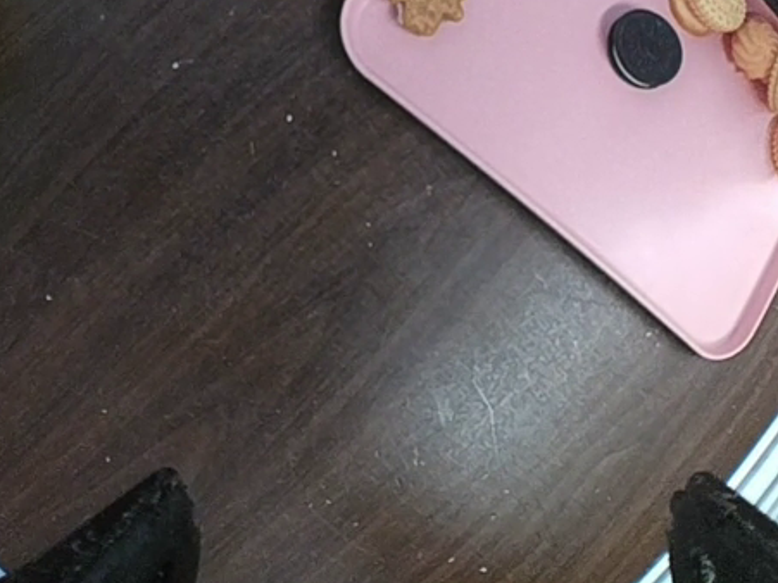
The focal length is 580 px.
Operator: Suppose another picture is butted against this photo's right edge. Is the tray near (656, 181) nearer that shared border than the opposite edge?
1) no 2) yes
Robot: 2) yes
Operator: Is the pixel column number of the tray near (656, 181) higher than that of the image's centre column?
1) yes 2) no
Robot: 1) yes
